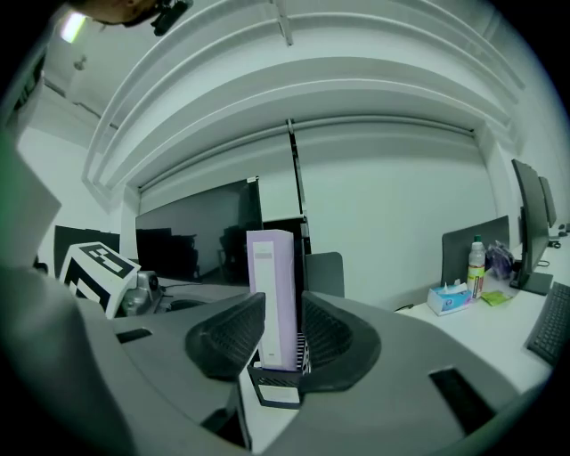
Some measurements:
Figure out whether the spot at 264,160 or the spot at 334,293 is nearer the camera. The spot at 334,293.
State how much farther from the camera the spot at 321,140 is than the spot at 375,235. Round it. 10 cm.
Measure how far the spot at 359,158 and the spot at 277,190 are from each other. Round it. 50 cm.
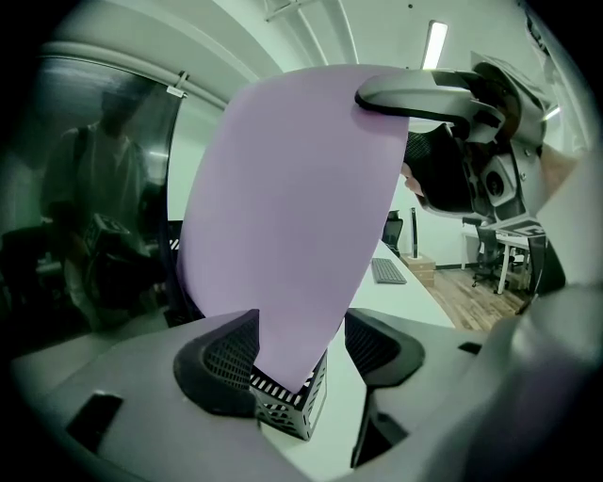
Figure out whether the spot at 357,354 or the spot at 430,263 is nearer the camera. The spot at 357,354.
Measure how far the spot at 191,126 and the spot at 194,339 are from each other. Round it. 79 cm.
